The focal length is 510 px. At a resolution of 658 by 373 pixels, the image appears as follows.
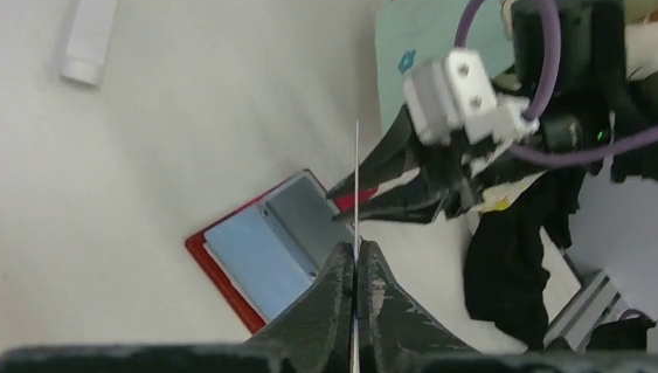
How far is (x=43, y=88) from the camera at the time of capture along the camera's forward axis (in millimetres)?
410

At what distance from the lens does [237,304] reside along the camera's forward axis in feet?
1.32

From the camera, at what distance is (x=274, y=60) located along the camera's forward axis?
572 millimetres

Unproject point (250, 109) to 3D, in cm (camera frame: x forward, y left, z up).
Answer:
(51.7, 7.8, 7.8)

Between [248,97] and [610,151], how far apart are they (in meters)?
0.34

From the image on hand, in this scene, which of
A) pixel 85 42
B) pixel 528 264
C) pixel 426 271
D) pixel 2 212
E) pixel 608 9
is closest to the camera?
pixel 608 9

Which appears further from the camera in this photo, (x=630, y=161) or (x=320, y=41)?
(x=320, y=41)

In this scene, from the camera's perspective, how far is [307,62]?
60.4 cm

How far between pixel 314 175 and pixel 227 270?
14.1 centimetres

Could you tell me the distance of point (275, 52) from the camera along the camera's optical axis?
1.907 ft

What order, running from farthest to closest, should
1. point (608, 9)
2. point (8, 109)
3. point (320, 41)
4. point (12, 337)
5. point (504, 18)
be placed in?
point (320, 41) > point (504, 18) > point (8, 109) > point (12, 337) > point (608, 9)

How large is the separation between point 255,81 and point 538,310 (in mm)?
424

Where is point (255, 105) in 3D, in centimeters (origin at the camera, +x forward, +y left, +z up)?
(52.4, 7.4, 8.3)

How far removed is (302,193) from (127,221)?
15.5 centimetres

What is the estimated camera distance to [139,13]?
1.639 ft

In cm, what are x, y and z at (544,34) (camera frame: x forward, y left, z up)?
(28.4, -12.5, 8.8)

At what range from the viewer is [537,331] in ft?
1.89

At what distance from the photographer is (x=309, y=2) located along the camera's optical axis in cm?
66.5

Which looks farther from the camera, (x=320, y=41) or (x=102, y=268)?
(x=320, y=41)

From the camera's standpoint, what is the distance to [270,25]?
0.60 metres

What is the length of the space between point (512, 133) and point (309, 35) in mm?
410

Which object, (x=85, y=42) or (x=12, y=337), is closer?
(x=12, y=337)

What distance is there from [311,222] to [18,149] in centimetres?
23.5
